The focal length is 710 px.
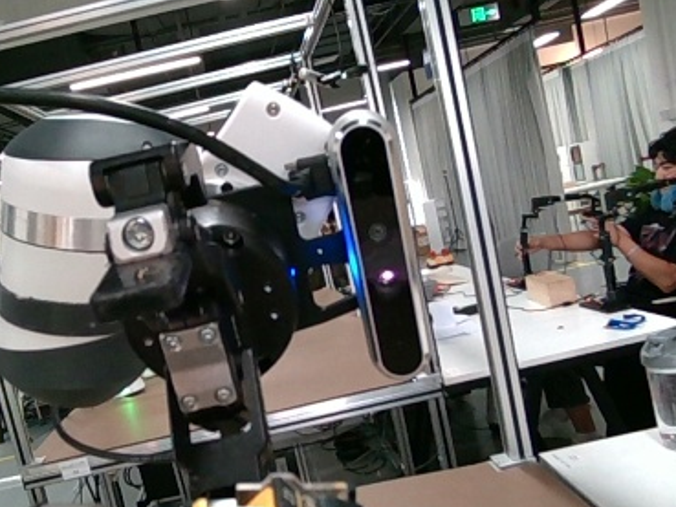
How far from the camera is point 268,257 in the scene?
29.1 cm

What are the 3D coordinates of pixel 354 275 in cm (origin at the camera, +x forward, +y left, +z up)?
(28.6, -0.6, -0.9)

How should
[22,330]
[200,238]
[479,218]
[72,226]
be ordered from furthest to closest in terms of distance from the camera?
[479,218] > [22,330] > [72,226] > [200,238]

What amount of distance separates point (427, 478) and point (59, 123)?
1.153 m

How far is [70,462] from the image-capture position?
184.4 cm

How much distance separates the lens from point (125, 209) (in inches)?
9.88

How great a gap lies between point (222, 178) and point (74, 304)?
0.301ft

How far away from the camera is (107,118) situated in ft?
0.996

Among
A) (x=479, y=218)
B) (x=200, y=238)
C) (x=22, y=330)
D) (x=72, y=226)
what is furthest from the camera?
(x=479, y=218)

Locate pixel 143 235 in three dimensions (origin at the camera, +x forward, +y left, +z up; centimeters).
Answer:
(24.1, 6.8, 0.6)

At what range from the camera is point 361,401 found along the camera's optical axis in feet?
6.327

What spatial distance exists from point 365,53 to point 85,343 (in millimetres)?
1765

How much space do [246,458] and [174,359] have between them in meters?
0.051

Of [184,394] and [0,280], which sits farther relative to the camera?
[0,280]

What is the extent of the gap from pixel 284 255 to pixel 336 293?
0.028m

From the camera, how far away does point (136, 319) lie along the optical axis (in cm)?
27.2

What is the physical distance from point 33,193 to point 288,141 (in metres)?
0.113

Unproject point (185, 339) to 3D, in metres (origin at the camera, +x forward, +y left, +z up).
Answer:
(0.278, 0.061, -0.035)

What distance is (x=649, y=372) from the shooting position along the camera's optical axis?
1.279m

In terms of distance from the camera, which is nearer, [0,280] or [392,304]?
[392,304]

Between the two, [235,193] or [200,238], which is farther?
[235,193]

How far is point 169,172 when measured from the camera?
0.256 m

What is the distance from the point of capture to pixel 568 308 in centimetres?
261.7
